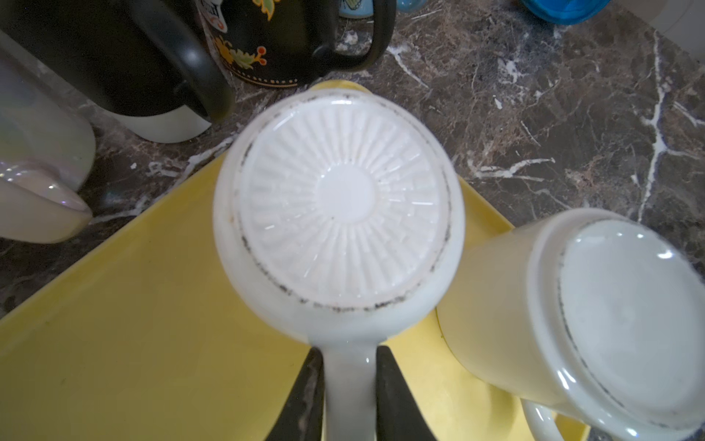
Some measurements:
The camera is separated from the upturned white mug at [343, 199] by 3.2 in.
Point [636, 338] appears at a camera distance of 3.5 in.
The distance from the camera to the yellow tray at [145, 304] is 5.6 in.
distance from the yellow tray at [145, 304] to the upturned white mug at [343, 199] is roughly 5.5 in
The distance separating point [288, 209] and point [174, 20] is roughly 3.5 in.
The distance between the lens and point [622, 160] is 9.0 in.
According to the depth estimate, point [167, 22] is 3.8 in from the camera.
